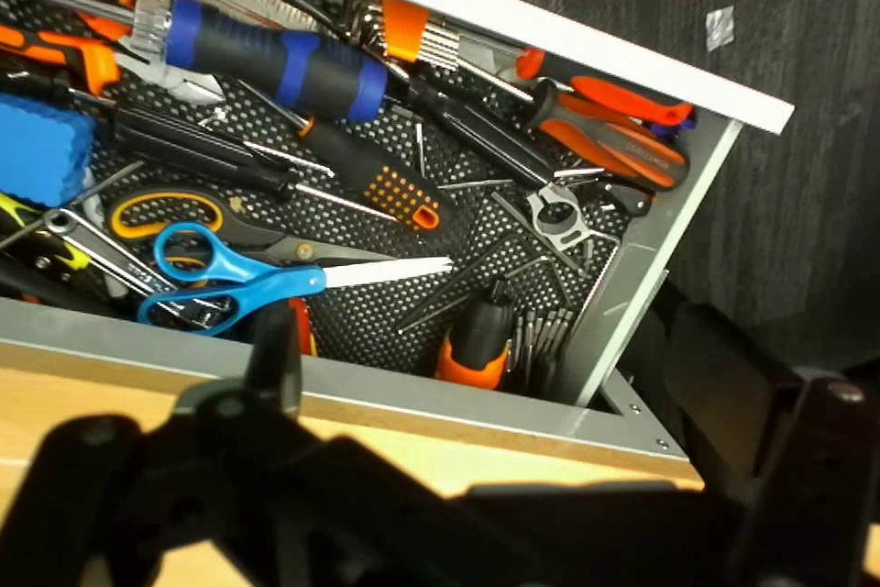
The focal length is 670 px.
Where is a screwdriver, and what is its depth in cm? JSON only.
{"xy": [371, 171], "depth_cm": 45.0}
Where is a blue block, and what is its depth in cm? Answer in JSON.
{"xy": [16, 143], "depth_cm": 39.0}
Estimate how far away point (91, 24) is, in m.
0.387
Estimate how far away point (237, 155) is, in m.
0.431
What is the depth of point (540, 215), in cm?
49.0
